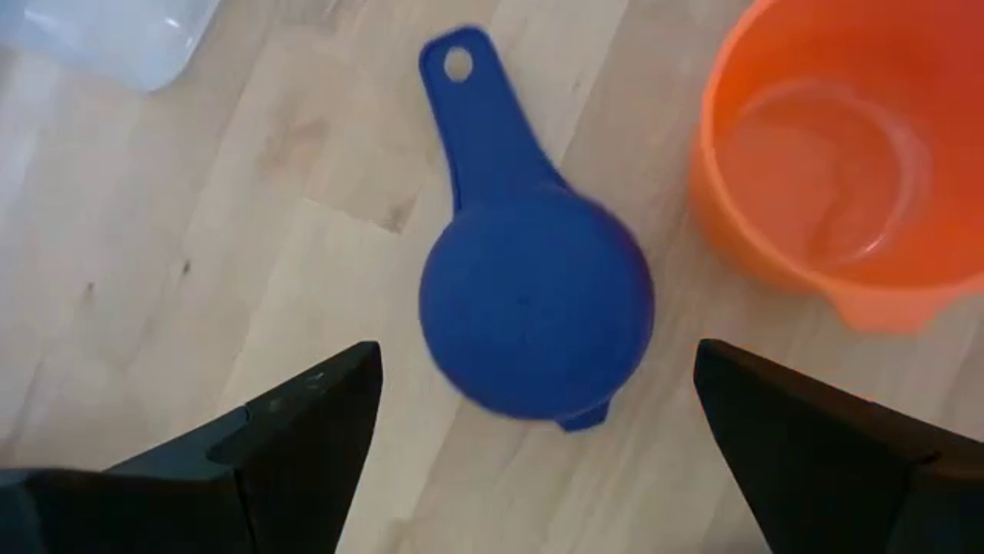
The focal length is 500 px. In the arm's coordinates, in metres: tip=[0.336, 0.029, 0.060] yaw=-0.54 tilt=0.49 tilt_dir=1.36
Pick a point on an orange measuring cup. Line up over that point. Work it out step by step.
Orange measuring cup: pixel (838, 162)
Where the gripper would land: (551, 362)
Gap right in the picture ≈ 0.095 m
Gap up in the picture ≈ 0.067 m
Picture right, in the arm's axes = (cos(yaw), sin(yaw)) = (cos(-0.54), sin(-0.54)) = (0.858, -0.514)
Picture up, in the arm's axes = (-sin(yaw), cos(yaw)) = (0.514, 0.858)
Move = gap right × picture right + gap up × picture up = 0.095 × (0.858, -0.514) + 0.067 × (0.514, 0.858) = (0.116, 0.009) m
Goal = tip + move = (0.336, 0.029) + (0.116, 0.009) = (0.452, 0.038) m
Length of the move = √(0.116² + 0.009²) = 0.116 m
Already lined up (within 0.02 m)? 0.116 ≥ 0.02, so no
